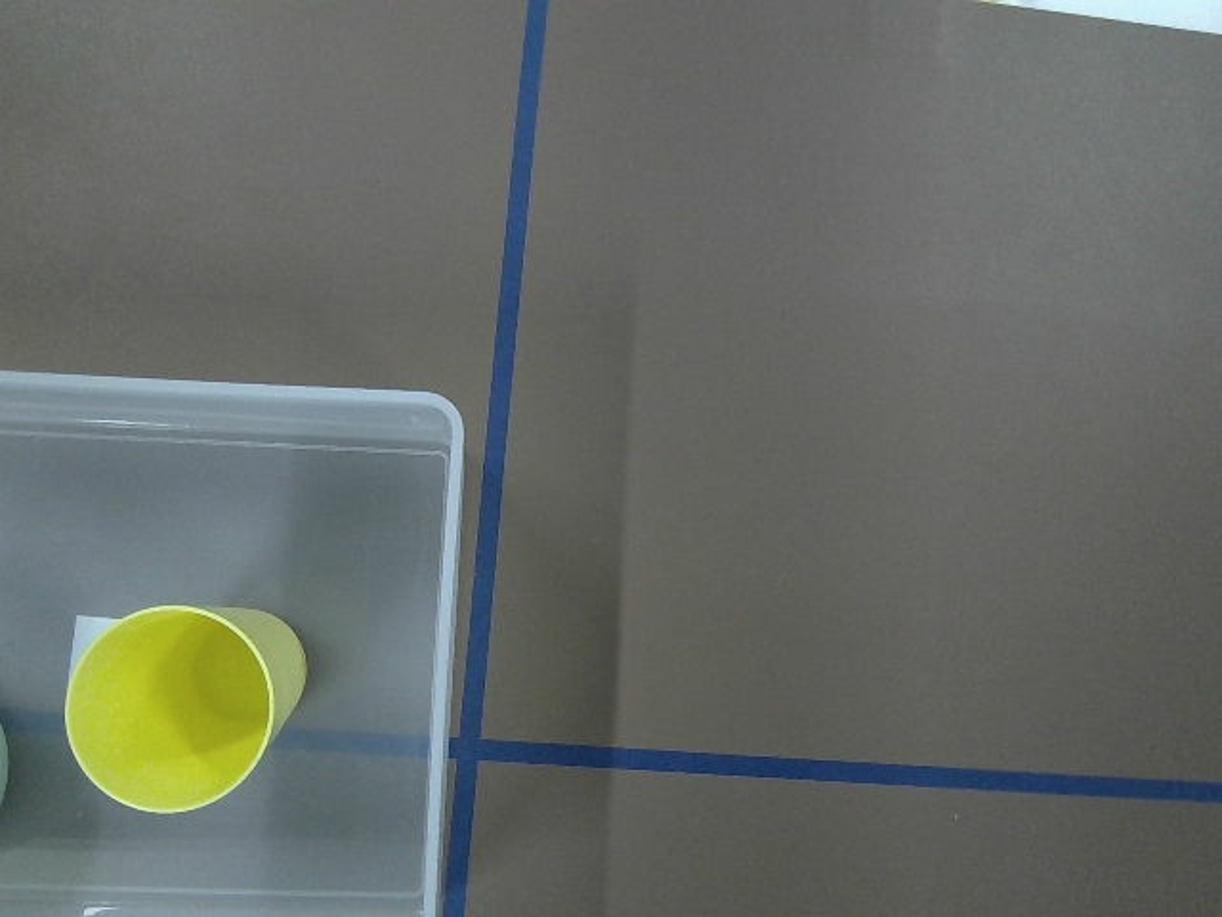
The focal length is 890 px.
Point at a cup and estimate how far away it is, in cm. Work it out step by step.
Location: (174, 705)
Opposite edges: (186, 606), (186, 810)
Apparent size = 810 - 606 = 204 px
True size: about 8.6 cm
Depth = focal length * true size / apparent size = 890 * 8.6 / 204 = 37.5 cm
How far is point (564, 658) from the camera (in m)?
0.428
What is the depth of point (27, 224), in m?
0.423
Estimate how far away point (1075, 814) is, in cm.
44.1
